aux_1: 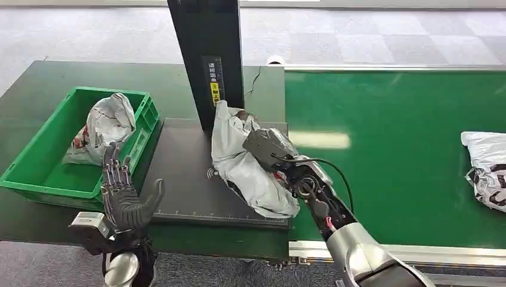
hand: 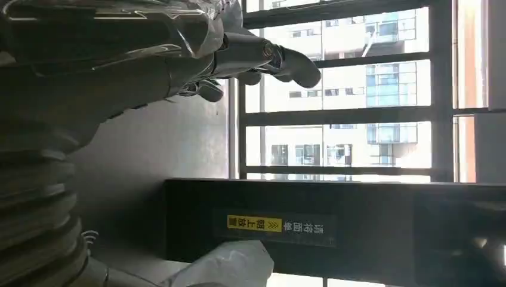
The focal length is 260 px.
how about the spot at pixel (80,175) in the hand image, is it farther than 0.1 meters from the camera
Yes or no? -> Yes
